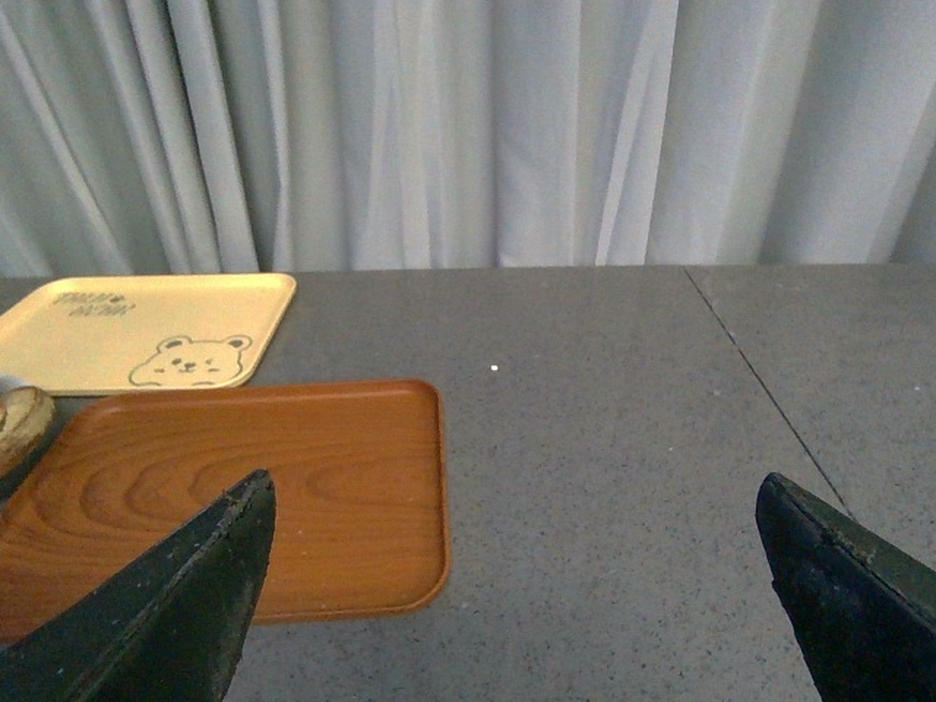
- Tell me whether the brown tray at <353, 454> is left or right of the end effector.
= left
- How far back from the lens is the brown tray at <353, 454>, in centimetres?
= 45.0
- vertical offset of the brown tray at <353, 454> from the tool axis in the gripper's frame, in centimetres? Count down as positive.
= 22.0
